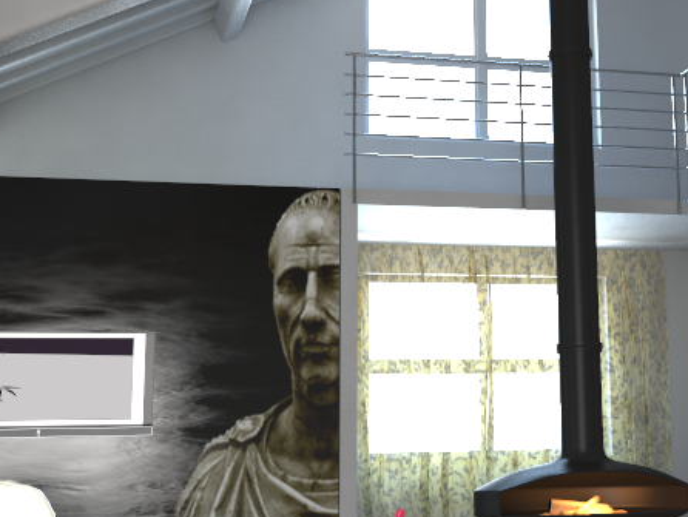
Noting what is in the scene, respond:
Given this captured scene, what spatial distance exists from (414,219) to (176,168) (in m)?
2.05

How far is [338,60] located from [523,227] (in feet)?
7.11

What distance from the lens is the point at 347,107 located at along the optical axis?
36.5ft

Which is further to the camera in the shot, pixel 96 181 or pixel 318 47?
pixel 318 47

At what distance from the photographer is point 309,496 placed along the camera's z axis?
8.96 meters

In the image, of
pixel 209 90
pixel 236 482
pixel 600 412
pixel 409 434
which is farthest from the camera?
pixel 409 434

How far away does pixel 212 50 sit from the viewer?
1098cm

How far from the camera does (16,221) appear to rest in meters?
8.88

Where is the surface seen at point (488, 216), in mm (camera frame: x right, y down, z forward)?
(1030, -296, 9761)

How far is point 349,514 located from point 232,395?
1.07m

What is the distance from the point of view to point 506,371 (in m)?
16.3

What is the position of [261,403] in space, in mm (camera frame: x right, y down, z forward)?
(-517, 924, 8993)

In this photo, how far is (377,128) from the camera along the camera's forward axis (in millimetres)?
11266

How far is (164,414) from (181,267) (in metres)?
0.93

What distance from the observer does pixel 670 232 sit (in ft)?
34.3

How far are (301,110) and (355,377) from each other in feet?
9.15

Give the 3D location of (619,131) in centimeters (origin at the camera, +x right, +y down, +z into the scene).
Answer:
(235, -108, 1152)

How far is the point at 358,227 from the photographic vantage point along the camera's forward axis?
33.5ft

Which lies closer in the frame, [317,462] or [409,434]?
[317,462]

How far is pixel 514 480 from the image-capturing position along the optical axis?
6943mm

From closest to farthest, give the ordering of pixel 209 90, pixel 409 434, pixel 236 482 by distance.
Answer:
pixel 236 482
pixel 209 90
pixel 409 434

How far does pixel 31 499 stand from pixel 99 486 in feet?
17.7

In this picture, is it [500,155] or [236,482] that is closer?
[236,482]
